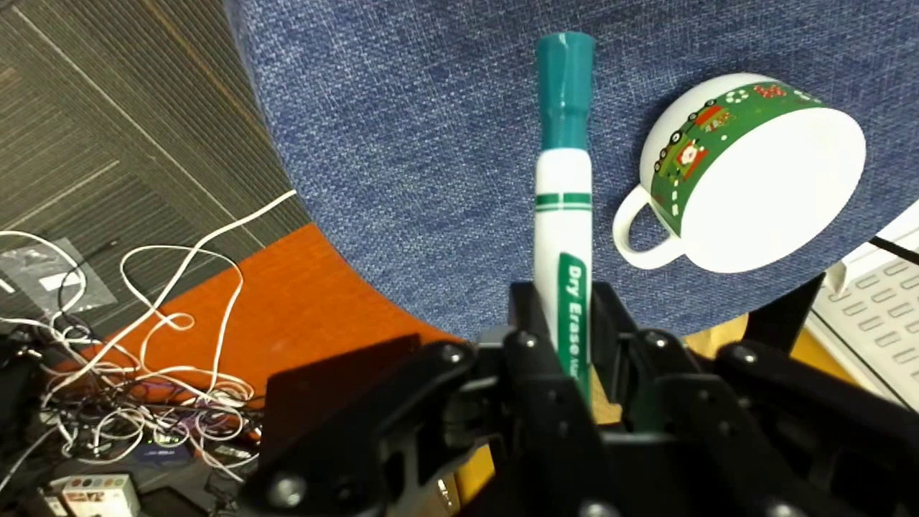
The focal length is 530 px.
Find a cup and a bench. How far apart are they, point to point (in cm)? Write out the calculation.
Cup: at (775, 191), depth ≈ 33.9 cm
Bench: at (401, 157), depth ≈ 35.7 cm
Difference in the image plane ≈ 24.4 cm
Depth difference = 35.7 - 33.9 = 1.8 cm
Straight-line distance = sqrt(difference in the image plane^2 + depth difference^2) = sqrt(24.4^2 + 1.8^2) = 24.5 cm
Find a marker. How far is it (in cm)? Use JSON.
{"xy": [563, 176], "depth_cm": 15.9}
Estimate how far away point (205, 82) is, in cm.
105.2
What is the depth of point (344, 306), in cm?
144.2
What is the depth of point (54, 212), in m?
1.148
